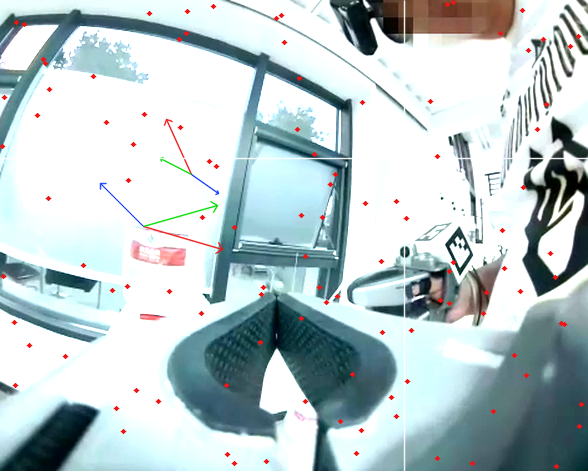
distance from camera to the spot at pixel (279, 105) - 1.30 m
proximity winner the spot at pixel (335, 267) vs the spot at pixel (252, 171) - the spot at pixel (252, 171)
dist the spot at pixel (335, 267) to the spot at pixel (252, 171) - 0.99 m
